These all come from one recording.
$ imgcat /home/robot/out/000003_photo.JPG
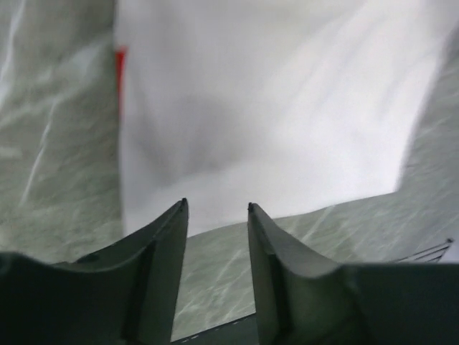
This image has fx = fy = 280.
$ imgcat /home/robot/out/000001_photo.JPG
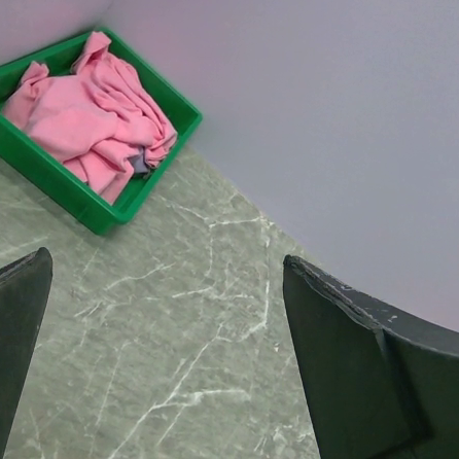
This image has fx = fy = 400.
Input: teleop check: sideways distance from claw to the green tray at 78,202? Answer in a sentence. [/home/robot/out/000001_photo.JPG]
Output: That's 4.9 in to the left.
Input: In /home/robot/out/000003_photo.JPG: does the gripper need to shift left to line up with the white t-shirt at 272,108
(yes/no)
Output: no
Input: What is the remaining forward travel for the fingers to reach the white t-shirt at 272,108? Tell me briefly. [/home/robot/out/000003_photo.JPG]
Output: Looks like 3.0 in.
